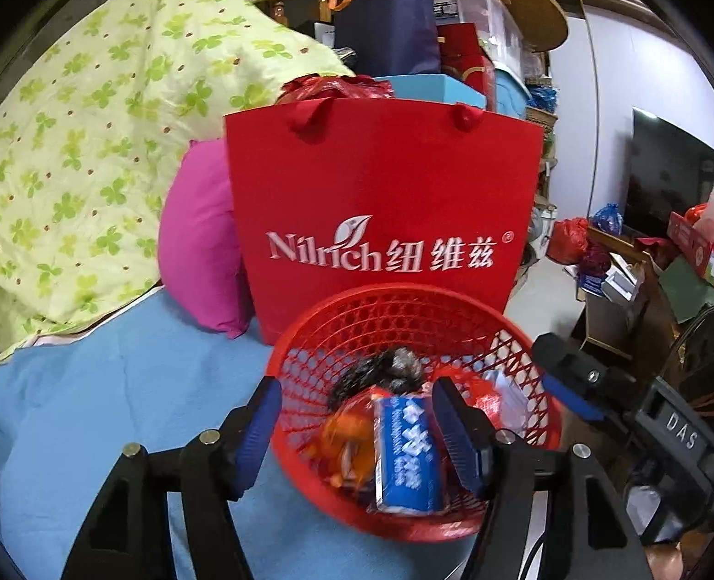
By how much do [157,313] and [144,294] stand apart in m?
0.219

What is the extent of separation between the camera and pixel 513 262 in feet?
1.010

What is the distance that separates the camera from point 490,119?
20.4 cm

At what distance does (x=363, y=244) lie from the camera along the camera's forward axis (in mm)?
278

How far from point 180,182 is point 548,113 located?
157.4 cm

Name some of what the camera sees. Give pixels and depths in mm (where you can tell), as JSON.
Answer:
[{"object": "red mesh basket", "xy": [401, 311]}, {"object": "pink cushion", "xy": [199, 251], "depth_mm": 404}, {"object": "blue cloth", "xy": [126, 407], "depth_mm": 300}, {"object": "blue toothpaste box", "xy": [408, 458], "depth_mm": 159}, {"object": "red Nilrich paper bag", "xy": [379, 200], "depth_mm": 250}, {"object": "green clover quilt", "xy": [80, 154]}]

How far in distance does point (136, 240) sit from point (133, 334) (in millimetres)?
394

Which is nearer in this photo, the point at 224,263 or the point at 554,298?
the point at 224,263

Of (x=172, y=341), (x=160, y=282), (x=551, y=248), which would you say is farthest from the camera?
(x=551, y=248)

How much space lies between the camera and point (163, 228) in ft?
1.628

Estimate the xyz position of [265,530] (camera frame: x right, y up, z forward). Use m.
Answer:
(-0.090, -0.232, 0.189)

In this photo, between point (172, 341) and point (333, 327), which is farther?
point (172, 341)

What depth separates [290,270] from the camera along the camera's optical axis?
0.322m

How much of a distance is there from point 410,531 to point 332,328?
7.90 inches

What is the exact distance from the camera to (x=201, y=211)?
15.70 inches

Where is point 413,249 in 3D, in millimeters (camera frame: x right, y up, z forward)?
(57, 41, 279)

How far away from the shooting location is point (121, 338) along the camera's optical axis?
1.473ft

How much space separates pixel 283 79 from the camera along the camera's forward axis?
0.445 m
